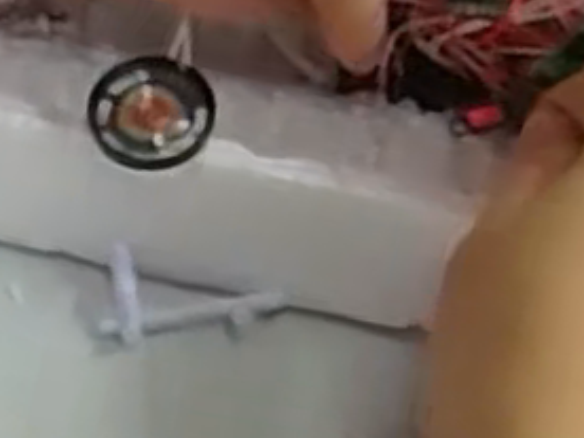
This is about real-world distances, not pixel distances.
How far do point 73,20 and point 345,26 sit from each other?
0.088m

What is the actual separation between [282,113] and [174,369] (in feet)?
0.208

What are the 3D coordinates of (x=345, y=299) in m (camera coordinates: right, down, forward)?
(0.011, 0.017, 0.319)

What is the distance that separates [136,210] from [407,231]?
0.058 meters

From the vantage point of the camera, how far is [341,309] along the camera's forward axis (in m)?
0.322

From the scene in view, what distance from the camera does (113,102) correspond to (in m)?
0.305

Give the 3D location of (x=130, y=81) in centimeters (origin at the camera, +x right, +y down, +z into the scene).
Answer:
(-3.3, -2.8, 30.6)

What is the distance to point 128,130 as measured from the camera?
0.988 feet

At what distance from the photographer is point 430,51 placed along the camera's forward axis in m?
0.332

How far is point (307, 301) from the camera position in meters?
0.322

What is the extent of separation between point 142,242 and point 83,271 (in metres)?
0.021

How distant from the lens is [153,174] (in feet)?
1.017

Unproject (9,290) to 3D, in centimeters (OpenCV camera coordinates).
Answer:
(-6.3, 1.6, 33.1)

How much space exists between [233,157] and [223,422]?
0.177ft

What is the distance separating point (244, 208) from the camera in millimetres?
311

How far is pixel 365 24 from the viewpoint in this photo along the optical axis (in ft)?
0.985

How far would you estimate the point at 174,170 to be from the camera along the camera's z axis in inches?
12.12

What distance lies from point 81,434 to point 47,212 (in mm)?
52
